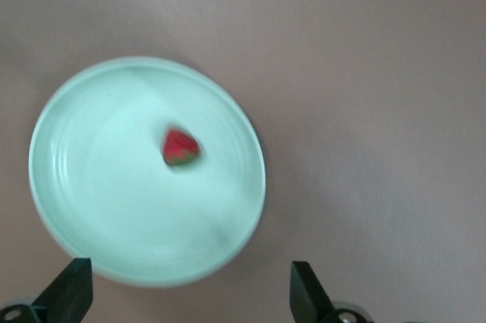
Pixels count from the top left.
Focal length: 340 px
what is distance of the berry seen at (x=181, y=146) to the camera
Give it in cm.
28.1 centimeters

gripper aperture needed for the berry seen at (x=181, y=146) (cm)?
3.1 centimeters

